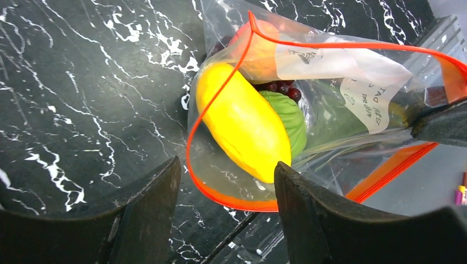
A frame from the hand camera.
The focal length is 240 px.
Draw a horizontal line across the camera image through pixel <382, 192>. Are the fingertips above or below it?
above
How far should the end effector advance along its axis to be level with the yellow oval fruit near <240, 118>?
around 5.3 centimeters
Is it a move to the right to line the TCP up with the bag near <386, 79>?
yes
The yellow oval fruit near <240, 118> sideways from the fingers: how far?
right 1.1 centimeters
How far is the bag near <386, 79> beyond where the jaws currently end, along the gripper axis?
around 2.0 centimeters
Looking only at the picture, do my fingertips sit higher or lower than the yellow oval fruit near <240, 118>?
lower
